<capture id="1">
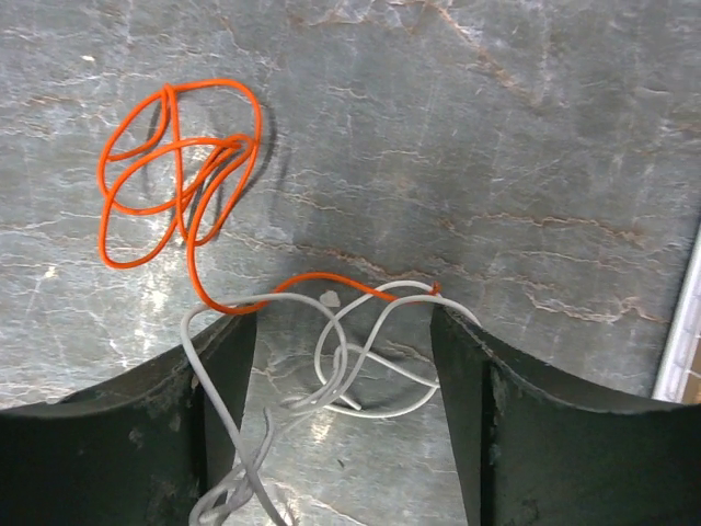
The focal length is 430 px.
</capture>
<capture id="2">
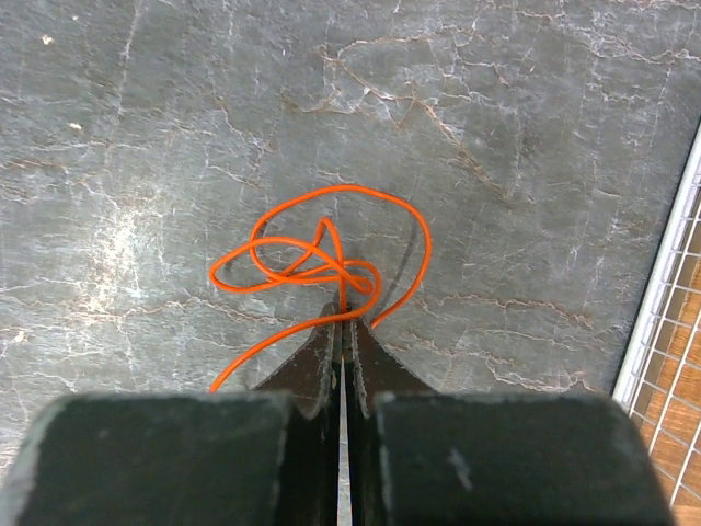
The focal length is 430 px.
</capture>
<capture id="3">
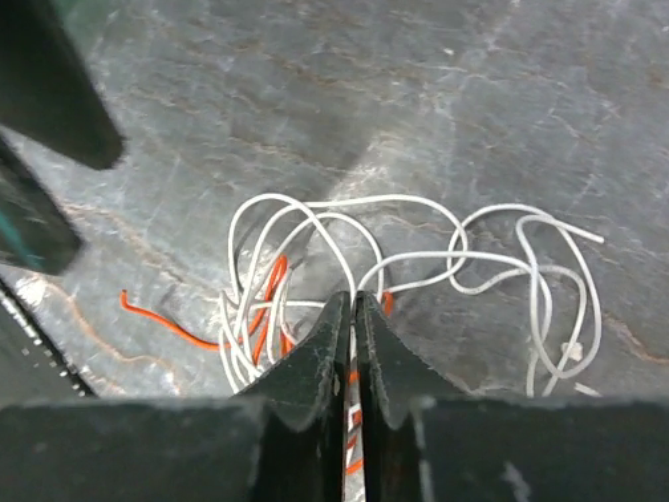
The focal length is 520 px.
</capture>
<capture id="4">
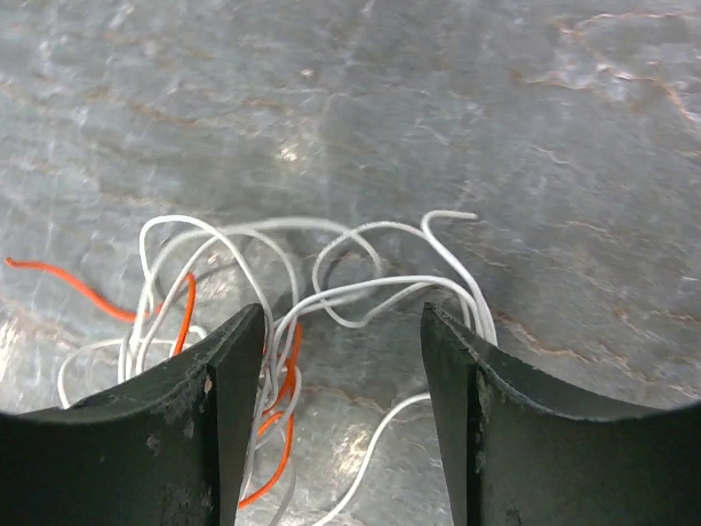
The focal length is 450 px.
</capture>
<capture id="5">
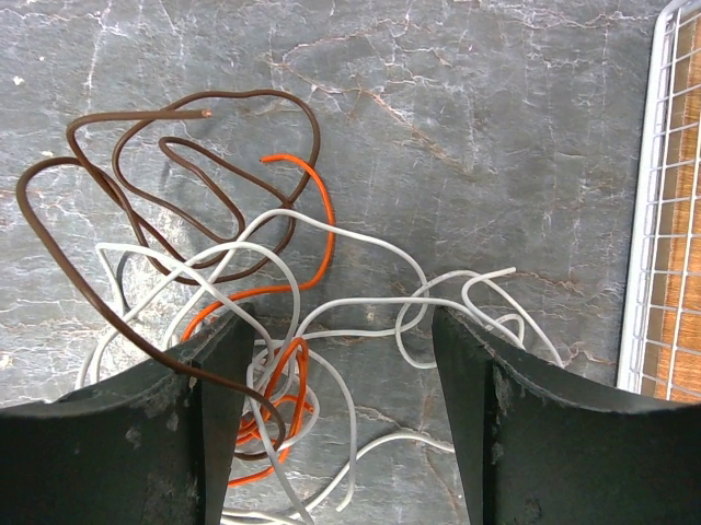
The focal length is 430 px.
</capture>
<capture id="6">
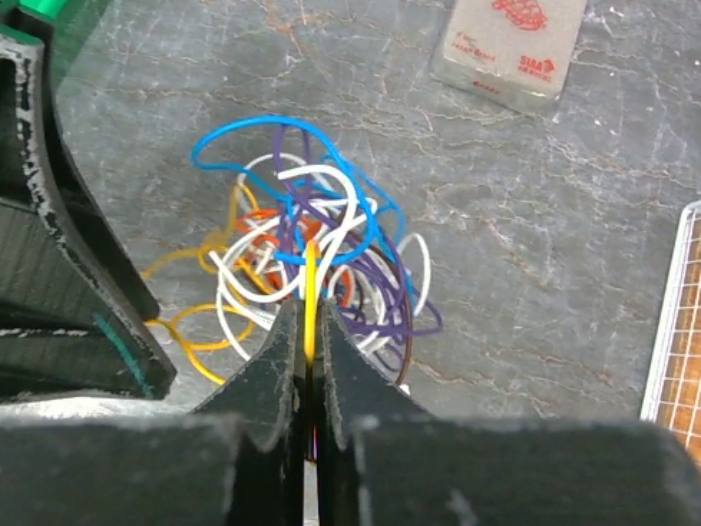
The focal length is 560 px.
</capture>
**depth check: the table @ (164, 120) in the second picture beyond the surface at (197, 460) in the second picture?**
yes

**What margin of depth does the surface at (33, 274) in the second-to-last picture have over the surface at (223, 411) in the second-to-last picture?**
3.4 cm

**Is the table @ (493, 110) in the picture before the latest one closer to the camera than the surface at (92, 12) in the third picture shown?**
yes

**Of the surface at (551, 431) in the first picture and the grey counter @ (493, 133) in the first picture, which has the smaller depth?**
the surface at (551, 431) in the first picture

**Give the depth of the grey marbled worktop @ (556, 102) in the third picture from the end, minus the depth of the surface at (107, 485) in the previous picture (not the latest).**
8.1 cm

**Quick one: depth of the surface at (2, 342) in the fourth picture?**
17.7 cm

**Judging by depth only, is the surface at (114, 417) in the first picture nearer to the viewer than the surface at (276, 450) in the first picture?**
yes

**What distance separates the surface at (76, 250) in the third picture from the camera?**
12.9 cm

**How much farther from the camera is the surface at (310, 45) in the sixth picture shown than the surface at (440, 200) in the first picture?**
17.1 cm

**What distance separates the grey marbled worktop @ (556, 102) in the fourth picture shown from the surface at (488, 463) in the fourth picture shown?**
11.4 cm

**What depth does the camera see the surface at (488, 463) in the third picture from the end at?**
8.2 cm

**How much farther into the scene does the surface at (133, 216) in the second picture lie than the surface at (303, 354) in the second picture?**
4.1 cm

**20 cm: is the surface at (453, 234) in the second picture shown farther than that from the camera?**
no

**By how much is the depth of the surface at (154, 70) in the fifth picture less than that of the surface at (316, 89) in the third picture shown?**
4.8 cm

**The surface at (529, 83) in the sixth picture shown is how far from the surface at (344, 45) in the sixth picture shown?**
10.5 cm

